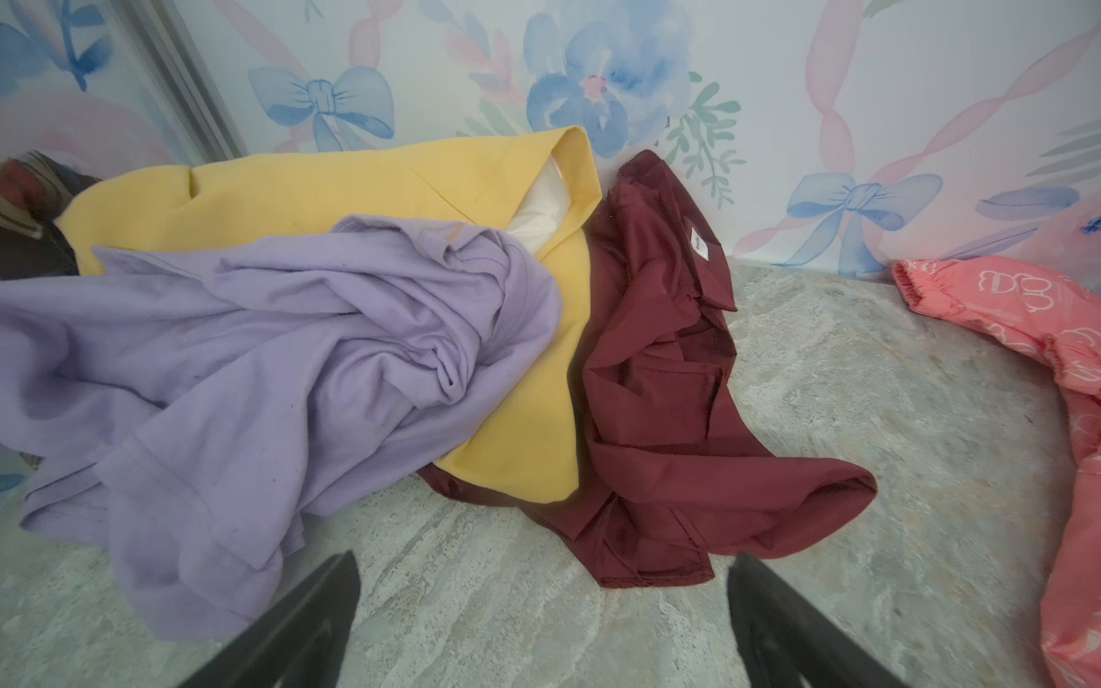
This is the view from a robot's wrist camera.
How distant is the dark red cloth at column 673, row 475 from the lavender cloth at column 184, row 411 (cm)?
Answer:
Just about 27.5 centimetres.
